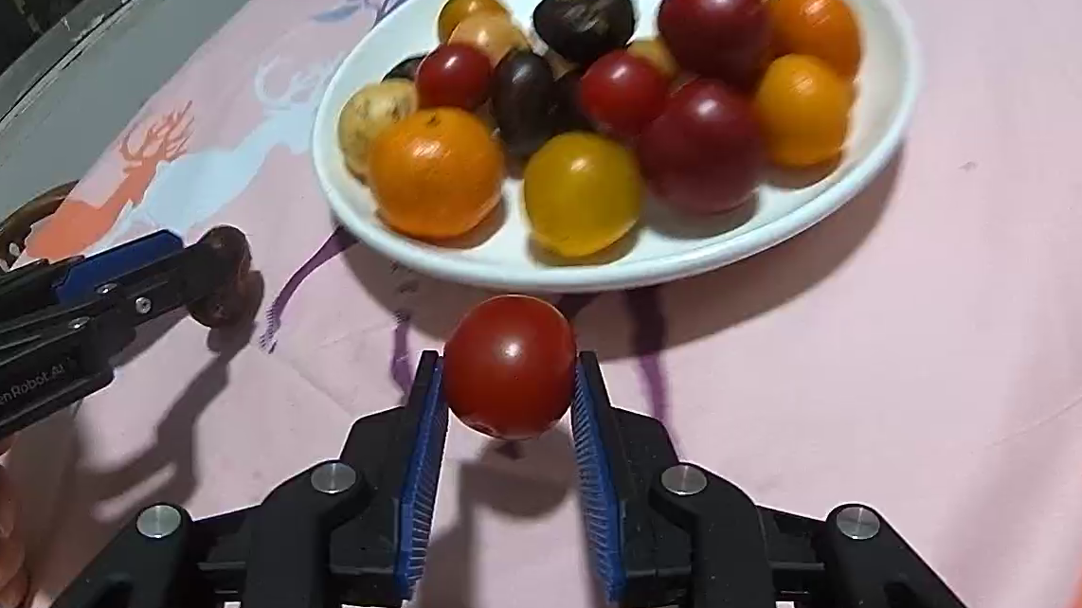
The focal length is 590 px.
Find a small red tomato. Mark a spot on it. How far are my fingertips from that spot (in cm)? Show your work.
Where the fingertips would meet: at (515, 383), depth ~ 12.9 cm
Small red tomato: at (511, 378), depth ~ 11.0 cm
Forward = object depth - fingertip depth = 11.0 - 12.9 = -1.9 cm
Right of the fingertips ~ -0.1 cm
Down from the fingertips ~ -0.7 cm
Straight-line distance = sqrt(forward**2 + right**2 + down**2) = sqrt((-1.9)**2 + (-0.1)**2 + (-0.7)**2) = 2.0 cm
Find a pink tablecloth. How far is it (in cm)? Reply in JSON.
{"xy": [981, 314], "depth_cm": 13.1}
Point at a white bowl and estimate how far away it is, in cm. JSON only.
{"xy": [875, 147], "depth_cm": 14.8}
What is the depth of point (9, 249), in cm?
63.3
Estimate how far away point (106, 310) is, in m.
0.144
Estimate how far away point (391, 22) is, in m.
0.299
